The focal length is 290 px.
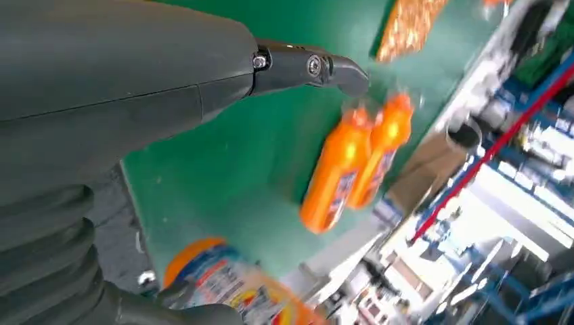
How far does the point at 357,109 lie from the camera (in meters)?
0.429

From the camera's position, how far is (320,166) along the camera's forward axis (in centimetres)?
48.3
